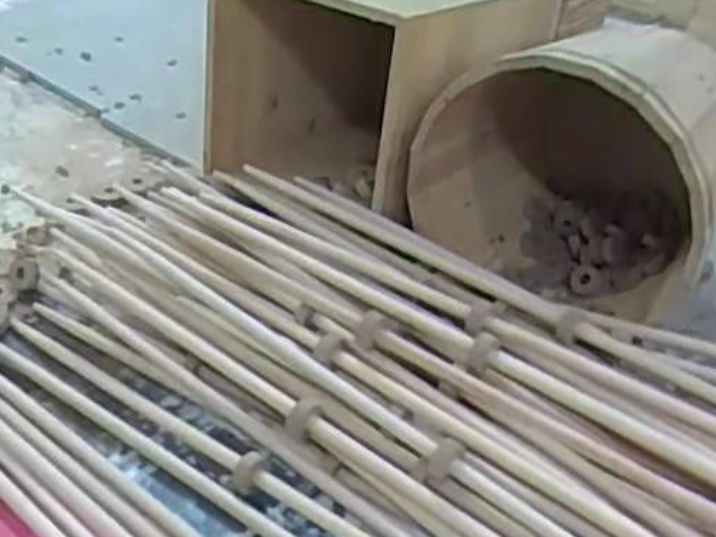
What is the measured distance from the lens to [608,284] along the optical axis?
2.377ft

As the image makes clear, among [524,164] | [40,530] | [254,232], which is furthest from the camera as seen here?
[524,164]

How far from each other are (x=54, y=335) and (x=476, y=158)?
14.63 inches

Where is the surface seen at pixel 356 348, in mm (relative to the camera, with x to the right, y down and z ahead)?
(-1, 52, 565)

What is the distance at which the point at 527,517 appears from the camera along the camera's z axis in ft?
1.611

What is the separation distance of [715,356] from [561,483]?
160 millimetres

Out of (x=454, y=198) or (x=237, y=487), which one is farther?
(x=454, y=198)

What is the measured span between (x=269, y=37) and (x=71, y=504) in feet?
1.426

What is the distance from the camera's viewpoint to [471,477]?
50.3 cm

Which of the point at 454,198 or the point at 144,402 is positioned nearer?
the point at 144,402

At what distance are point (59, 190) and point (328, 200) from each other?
0.316 meters

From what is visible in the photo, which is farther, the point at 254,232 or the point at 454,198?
the point at 454,198

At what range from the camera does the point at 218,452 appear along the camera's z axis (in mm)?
573

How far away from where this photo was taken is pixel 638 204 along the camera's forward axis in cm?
76.0

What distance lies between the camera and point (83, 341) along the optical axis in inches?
25.97

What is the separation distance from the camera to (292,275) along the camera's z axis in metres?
0.613

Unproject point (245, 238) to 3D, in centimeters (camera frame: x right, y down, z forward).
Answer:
(-8.4, -2.2, 65.2)

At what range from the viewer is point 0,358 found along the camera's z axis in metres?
0.635

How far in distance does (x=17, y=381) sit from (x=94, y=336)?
6.7cm

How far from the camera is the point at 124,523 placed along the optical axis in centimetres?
51.4

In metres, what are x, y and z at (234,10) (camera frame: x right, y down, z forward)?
(-0.105, -0.219, 0.743)

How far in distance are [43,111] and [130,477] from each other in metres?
0.589

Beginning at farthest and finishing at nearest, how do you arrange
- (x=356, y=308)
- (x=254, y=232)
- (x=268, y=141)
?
(x=268, y=141)
(x=254, y=232)
(x=356, y=308)
